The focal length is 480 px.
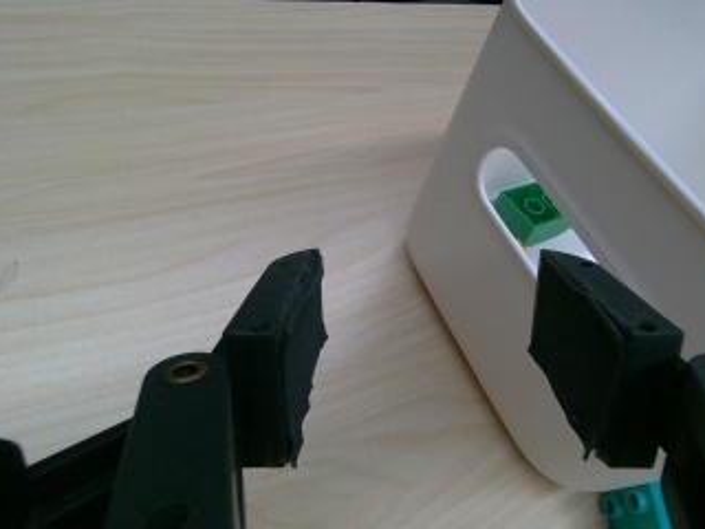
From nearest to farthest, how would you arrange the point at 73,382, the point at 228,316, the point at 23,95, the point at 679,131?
the point at 73,382 < the point at 228,316 < the point at 23,95 < the point at 679,131

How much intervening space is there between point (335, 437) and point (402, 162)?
0.183m

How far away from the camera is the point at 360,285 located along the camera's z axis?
25.6 centimetres

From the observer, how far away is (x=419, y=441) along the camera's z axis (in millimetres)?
216

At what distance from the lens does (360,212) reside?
0.934ft

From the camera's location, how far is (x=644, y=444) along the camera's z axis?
7.2cm

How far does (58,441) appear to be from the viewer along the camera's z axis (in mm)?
190

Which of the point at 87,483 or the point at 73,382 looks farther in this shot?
the point at 73,382

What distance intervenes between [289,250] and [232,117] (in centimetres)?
10.5

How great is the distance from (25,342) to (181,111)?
0.524 feet

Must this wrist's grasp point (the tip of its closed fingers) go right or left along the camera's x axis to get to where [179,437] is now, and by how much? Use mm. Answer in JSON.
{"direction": "left", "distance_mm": 39}

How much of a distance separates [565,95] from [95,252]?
215 mm

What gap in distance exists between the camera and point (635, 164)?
0.121 metres

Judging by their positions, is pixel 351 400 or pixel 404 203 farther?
pixel 404 203

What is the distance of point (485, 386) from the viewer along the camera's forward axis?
222 mm

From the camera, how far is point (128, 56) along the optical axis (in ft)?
1.042

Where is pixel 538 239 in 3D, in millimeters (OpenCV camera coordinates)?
(112, -15, 279)

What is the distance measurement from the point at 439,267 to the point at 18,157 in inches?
8.76

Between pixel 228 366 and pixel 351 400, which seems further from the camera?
pixel 351 400

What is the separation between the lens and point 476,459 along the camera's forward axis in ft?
0.709

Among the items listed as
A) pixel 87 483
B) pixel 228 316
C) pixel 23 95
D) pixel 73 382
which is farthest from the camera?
pixel 23 95

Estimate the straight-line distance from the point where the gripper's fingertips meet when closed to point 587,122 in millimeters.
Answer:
72

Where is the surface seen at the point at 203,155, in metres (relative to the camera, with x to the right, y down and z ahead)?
(-0.085, -0.063, 0.284)

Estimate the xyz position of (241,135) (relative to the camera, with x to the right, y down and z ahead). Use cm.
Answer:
(-6.8, -7.9, 30.0)

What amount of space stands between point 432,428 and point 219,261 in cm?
13.3

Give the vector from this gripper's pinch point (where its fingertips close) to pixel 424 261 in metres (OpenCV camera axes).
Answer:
(0.018, -0.009, 0.130)

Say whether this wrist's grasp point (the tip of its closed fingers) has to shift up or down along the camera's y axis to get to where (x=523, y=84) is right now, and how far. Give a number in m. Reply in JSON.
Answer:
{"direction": "up", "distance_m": 0.067}
